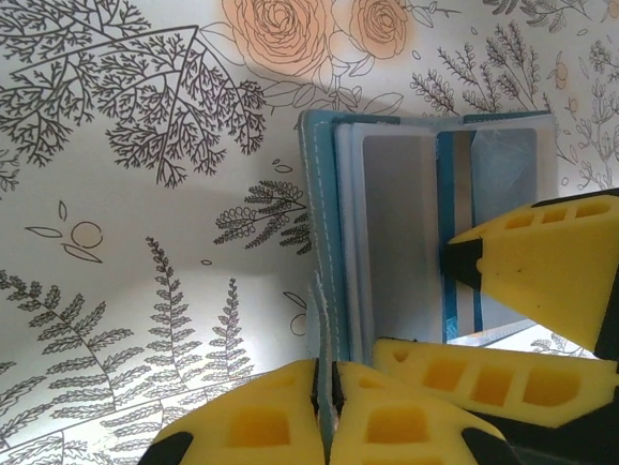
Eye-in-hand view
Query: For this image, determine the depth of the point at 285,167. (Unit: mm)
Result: It's about 140 millimetres away.
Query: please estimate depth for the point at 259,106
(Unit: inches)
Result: The camera is 5.3 inches from the point at 259,106.
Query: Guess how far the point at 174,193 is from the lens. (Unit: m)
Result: It's about 0.123 metres away.
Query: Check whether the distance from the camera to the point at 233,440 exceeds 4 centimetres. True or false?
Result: True.
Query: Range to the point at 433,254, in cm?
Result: About 15.7 centimetres from the camera.
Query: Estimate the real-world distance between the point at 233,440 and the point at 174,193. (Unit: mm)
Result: 76 millimetres or so.
